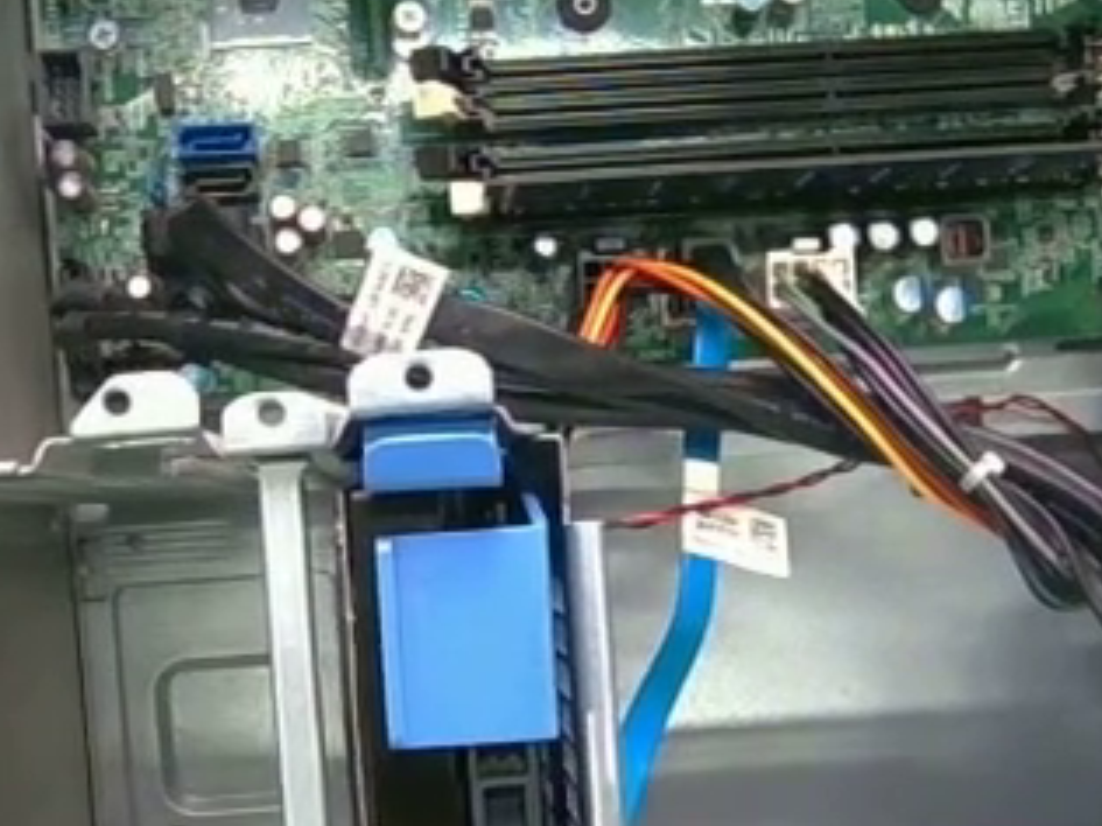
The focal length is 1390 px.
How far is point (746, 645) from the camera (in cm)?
33.1
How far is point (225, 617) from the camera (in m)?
0.320
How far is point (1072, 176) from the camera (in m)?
0.304
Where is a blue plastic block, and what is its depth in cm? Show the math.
Pixel: (467, 628)
Endpoints: (461, 534), (474, 744)
Apparent span = √((474 - 461)² + (744 - 534)²) = 210 px
Physical span ≈ 2.5 cm
Distance from the camera = focal length × physical span / apparent span = 1390 × 2.5 / 210 = 16.5 cm
